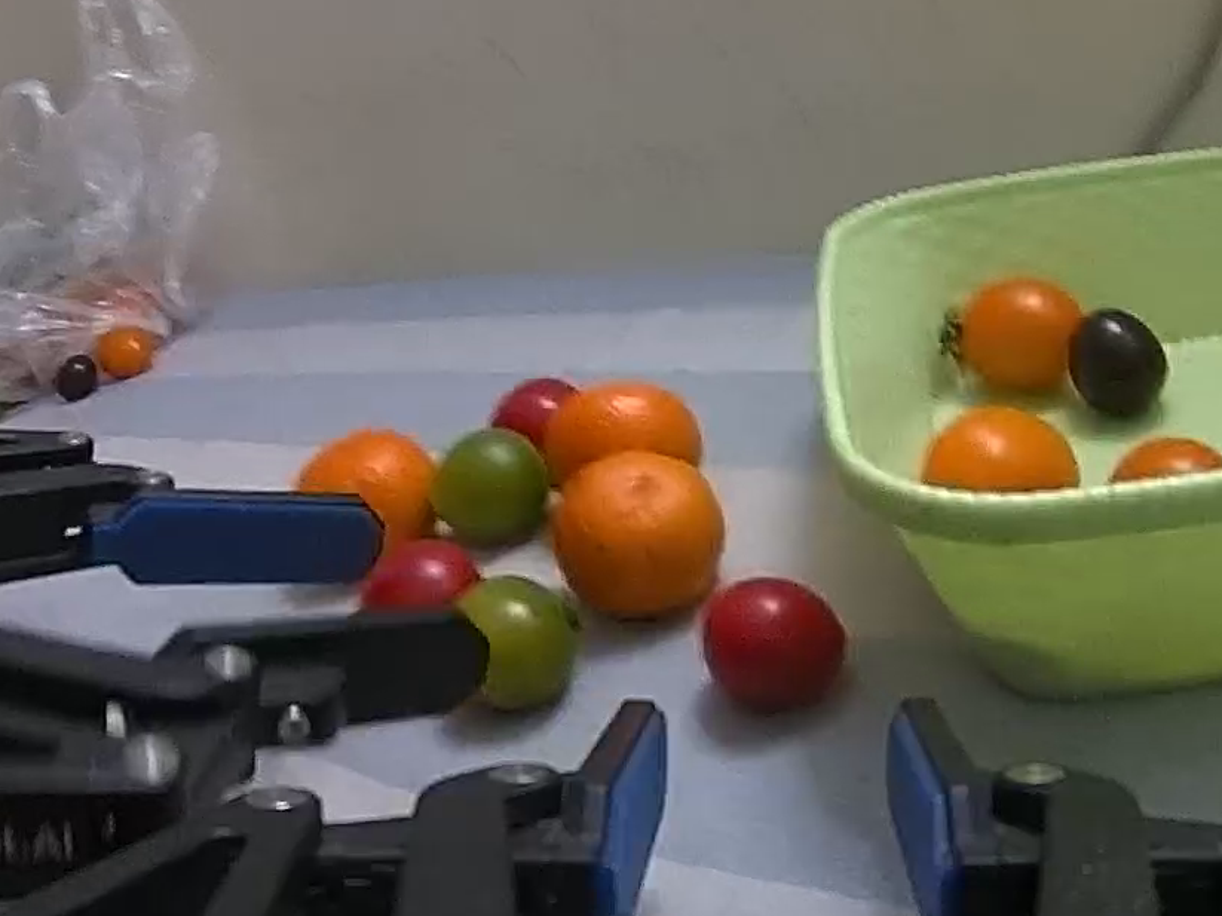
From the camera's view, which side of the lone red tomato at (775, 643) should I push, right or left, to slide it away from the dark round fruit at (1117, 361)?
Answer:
right
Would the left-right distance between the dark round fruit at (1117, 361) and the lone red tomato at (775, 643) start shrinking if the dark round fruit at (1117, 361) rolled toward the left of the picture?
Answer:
yes
